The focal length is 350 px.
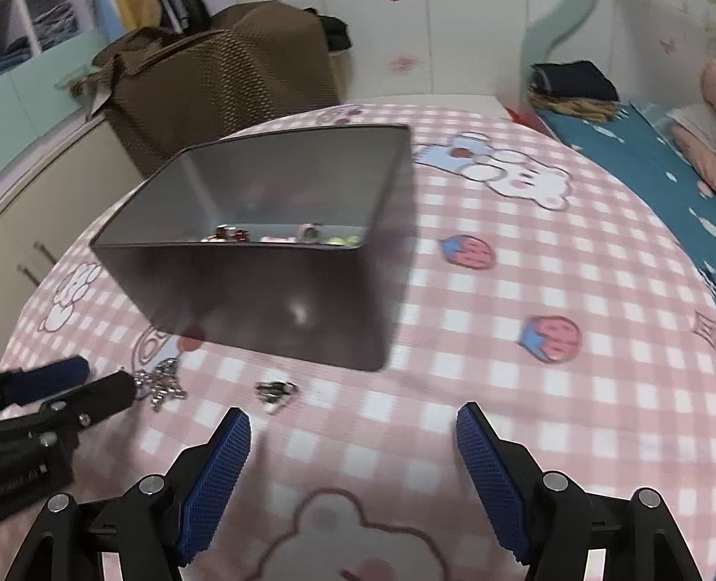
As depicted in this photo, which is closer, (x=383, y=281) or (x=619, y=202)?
(x=383, y=281)

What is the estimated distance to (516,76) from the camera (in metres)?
1.182

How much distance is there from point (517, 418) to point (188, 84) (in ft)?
2.977

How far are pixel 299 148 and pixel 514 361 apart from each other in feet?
0.494

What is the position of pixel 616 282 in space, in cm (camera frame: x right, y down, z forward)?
(14.4, -0.9, 15.9)

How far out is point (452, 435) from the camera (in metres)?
0.123

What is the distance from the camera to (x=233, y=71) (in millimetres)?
641

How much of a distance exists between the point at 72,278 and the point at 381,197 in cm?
30.5

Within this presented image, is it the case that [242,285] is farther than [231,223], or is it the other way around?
[231,223]

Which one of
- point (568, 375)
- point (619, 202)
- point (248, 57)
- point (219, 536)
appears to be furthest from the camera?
point (248, 57)

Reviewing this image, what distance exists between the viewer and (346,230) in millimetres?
212

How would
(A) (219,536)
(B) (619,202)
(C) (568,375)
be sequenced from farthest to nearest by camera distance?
1. (B) (619,202)
2. (C) (568,375)
3. (A) (219,536)

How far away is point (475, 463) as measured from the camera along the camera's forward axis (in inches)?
3.72

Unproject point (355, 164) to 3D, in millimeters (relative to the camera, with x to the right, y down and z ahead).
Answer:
(-1, -67, 178)

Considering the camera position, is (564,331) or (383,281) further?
(564,331)

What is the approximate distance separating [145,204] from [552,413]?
0.228 m

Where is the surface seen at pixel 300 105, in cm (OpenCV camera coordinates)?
(-15.3, -51.0, 86.1)

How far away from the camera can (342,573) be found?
3.63 inches

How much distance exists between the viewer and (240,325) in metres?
0.148

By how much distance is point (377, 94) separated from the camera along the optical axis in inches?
53.82

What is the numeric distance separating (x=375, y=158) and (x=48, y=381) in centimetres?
21.7

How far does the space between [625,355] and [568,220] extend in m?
0.101

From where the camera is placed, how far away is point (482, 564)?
0.087 metres
